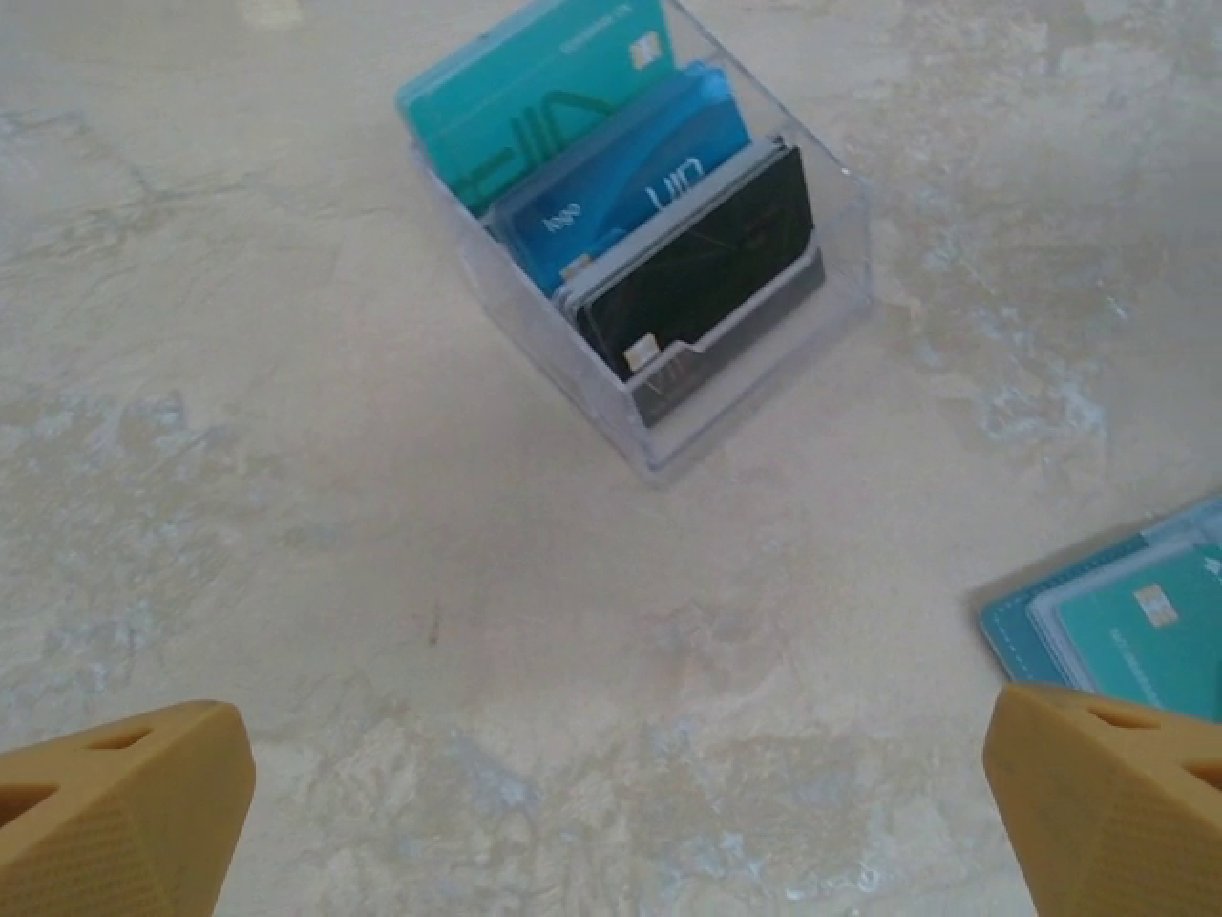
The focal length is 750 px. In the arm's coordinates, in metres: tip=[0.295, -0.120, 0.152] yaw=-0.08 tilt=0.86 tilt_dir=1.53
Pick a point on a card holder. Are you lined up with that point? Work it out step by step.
Card holder: at (774, 344)
Spot straight below the gripper: (627, 752)
Error right in the picture ≈ 0.050 m
Error up in the picture ≈ 0.127 m
Picture right, in the arm's axes = (cos(yaw), sin(yaw)) = (cos(-0.08), sin(-0.08)) = (0.997, -0.080)
Picture up, in the arm's axes = (-sin(yaw), cos(yaw)) = (0.080, 0.997)
Move = error right · picture right + error up · picture up = 0.050 · (0.997, -0.080) + 0.127 · (0.080, 0.997) = (0.060, 0.123) m
Goal = tip + move = (0.295, -0.120) + (0.060, 0.123) = (0.355, 0.003) m
Length of the move = √(0.060² + 0.123²) = 0.137 m
Lined up (within 0.02 m)? 0.137 ≥ 0.02, so no
